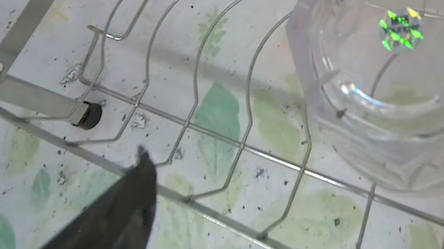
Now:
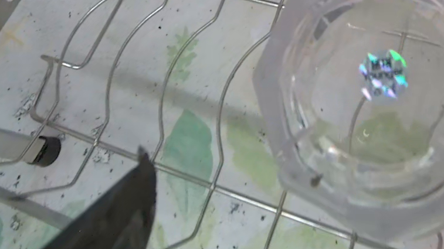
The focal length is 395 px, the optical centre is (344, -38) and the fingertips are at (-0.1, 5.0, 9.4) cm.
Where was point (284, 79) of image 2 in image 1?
[313, 32]
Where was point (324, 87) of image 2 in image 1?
[348, 40]
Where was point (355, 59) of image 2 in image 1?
[376, 18]
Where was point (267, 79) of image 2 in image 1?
[298, 32]
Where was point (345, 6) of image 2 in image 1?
out of view
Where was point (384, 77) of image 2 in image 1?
[402, 31]
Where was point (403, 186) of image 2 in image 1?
[417, 123]
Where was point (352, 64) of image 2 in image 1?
[373, 22]
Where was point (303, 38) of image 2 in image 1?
out of view
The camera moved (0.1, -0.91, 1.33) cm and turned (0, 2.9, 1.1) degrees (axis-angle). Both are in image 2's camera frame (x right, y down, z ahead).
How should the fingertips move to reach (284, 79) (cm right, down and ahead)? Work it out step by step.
In image 1: (313, 32)
Lens distortion: small
Corrected for the turn = (313, 32) rotated by (0, -2.9, -1.1) degrees = (294, 33)
Shift in y = 33 - 79 = -46 px
Pixels from centre = 33 - (-38) = 71 px
Depth = (focal length * move down - pixels from centre * move ahead) / shift = (395 * (-0.91) - 71 * 1.33) / (-46) = (-359.45 - 94.43) / (-46) = -453.88 / (-46) = 9.9 cm
Right of the camera ≈ -1.5 cm
Down from the camera ≈ 2.7 cm
Offset = (right, down, depth) - fingertips = (-1.5, 2.7, 9.9) - (-0.1, 5.0, 9.4) = (-1.4, -2.3, 0.5) cm
Between the fingers? no
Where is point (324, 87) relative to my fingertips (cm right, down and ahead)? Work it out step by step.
In image 1: (348, 40)
Lens distortion: small
Corrected for the turn = (348, 40) rotated by (0, -2.9, -1.1) degrees = (329, 40)
Shift in y = 40 - 87 = -47 px
Pixels from centre = 40 - (-38) = 78 px
Depth = (focal length * move down - pixels from centre * move ahead) / shift = (395 * (-0.91) - 78 * 1.33) / (-47) = (-359.45 - 103.74) / (-47) = -463.19 / (-47) = 9.9 cm
Right of the camera ≈ -0.5 cm
Down from the camera ≈ 2.9 cm
Offset = (right, down, depth) - fingertips = (-0.5, 2.9, 9.9) - (-0.1, 5.0, 9.4) = (-0.4, -2.1, 0.5) cm
Between the fingers? maybe
